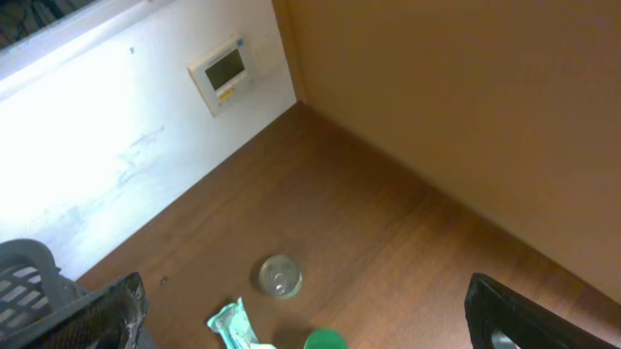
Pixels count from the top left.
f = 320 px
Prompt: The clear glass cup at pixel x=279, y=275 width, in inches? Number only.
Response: 3.0

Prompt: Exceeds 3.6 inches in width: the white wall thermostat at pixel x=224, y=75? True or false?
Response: True

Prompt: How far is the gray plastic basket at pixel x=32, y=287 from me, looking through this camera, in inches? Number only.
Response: 17.1

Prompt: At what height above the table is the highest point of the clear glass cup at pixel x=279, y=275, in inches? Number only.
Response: 1.3

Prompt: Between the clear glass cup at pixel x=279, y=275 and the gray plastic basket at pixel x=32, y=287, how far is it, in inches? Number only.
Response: 14.2

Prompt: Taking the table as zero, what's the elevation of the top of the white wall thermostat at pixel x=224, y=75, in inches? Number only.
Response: 10.1

